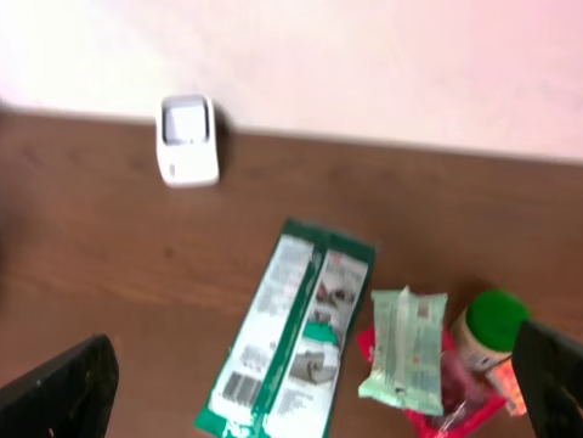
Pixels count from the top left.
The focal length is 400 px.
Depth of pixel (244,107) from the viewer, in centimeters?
67.0 centimeters.
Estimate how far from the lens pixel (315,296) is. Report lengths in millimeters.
509 millimeters.
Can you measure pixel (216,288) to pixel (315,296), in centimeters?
13.2 centimeters.
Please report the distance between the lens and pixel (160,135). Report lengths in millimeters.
601 millimeters.
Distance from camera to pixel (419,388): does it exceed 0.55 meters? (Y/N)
N.
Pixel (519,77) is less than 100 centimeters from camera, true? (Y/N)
Y.
